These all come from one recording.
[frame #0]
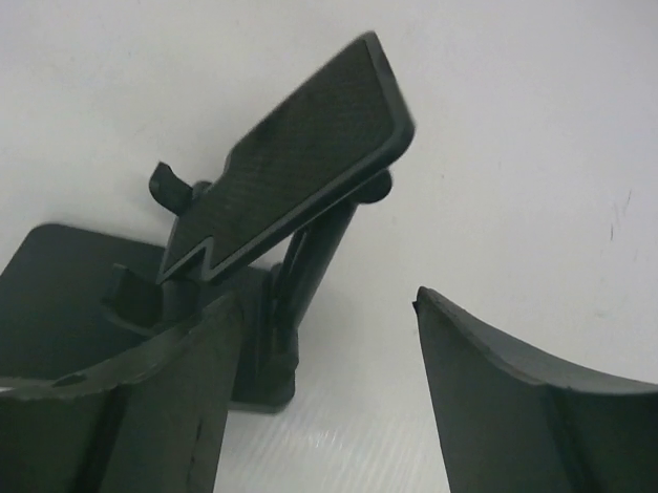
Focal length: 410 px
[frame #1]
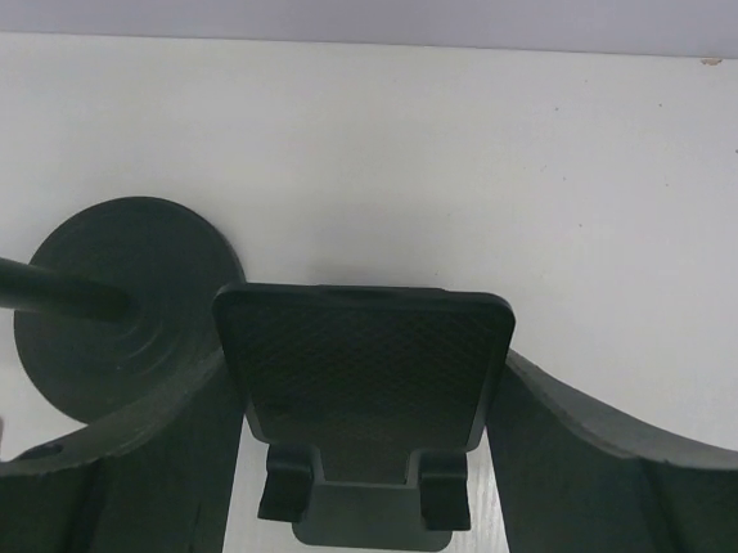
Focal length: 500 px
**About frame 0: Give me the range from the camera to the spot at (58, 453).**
0.054m

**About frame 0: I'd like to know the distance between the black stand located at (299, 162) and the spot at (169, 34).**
0.161m

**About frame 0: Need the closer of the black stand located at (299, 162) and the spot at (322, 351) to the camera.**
the black stand located at (299, 162)

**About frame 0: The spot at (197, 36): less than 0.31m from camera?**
yes

